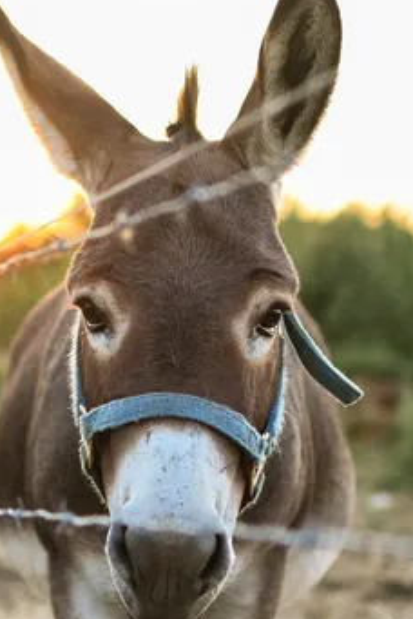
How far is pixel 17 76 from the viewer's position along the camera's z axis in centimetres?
285

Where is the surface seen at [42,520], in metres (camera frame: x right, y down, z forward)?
(-0.38, 0.49, 2.97)

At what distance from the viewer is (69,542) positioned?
9.33 ft

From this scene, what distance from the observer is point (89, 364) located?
2.51 metres

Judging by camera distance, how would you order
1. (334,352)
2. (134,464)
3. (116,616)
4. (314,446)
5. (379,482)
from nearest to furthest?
(134,464), (116,616), (314,446), (379,482), (334,352)

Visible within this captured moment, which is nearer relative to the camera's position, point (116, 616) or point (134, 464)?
point (134, 464)

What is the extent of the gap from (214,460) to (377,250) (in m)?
10.0

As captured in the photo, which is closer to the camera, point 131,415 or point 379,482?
point 131,415

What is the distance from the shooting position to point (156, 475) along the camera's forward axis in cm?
210

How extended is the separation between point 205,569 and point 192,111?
44.4 inches

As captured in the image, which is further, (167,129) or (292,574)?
(292,574)

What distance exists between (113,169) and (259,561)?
0.94m

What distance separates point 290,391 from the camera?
3057 mm

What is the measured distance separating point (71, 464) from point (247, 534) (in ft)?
1.53

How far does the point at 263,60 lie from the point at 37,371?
1.38 m

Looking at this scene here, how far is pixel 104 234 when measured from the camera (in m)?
2.45

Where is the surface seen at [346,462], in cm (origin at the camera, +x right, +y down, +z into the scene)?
(45, 49, 411)

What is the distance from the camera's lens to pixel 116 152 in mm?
2840

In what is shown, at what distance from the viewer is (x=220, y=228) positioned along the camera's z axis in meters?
2.47

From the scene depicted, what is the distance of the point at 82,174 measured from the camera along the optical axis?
115 inches

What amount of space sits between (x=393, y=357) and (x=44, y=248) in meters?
9.34

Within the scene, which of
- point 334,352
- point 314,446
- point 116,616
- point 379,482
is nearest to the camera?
point 116,616

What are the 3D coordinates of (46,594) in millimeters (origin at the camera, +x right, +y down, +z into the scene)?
(-503, 895, 3976)
